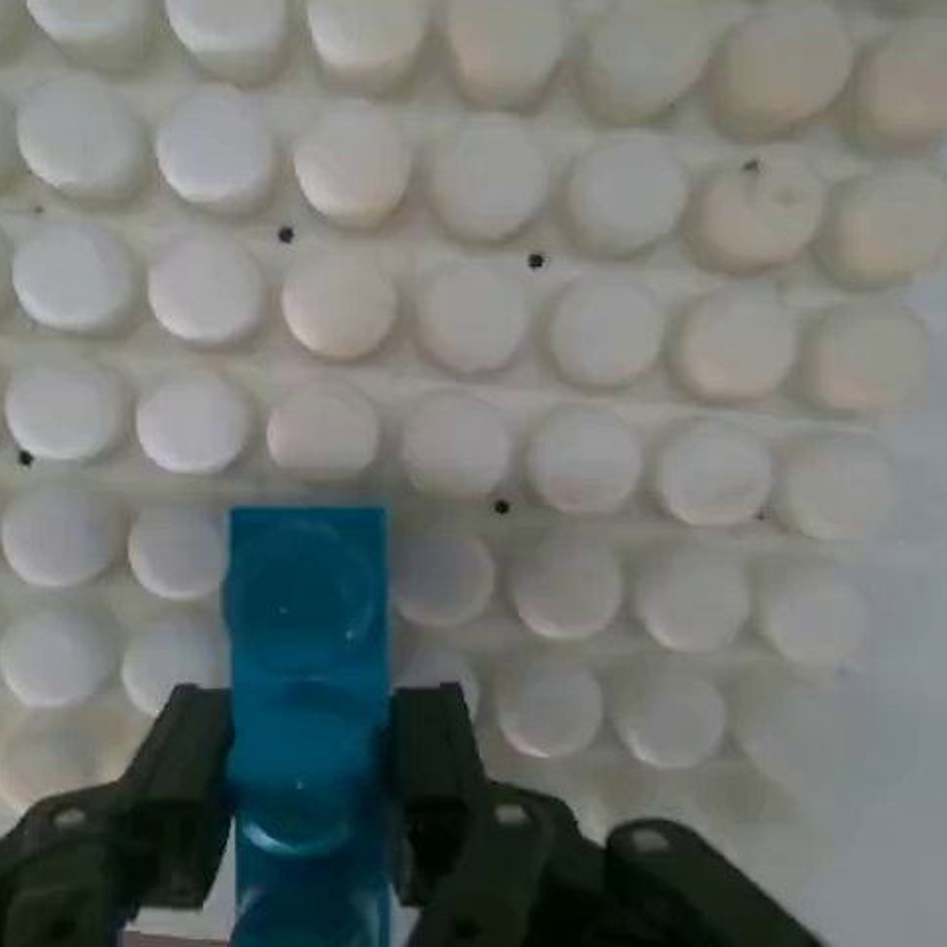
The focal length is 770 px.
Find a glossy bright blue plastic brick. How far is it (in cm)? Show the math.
Position in the image: (306, 671)
Edges: (233, 727), (386, 725)
Size in pixels = √((386 − 233)² + (727 − 725)²) = 153 px
Physical size ≈ 2.6 cm
Depth = focal length × physical size / size in pixels = 770 × 2.6 / 153 = 13.1 cm
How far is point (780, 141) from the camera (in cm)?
17.4
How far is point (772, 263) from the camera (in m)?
0.175
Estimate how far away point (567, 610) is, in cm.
18.9
